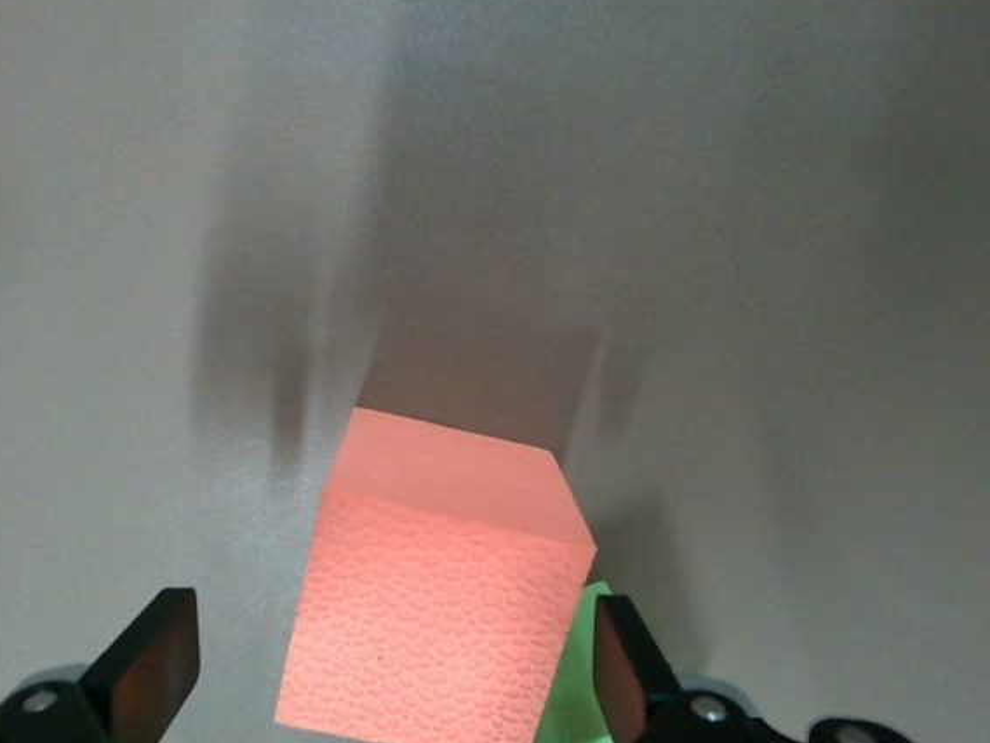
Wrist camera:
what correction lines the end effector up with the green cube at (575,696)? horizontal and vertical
right 1.8 inches; down 0.8 inches
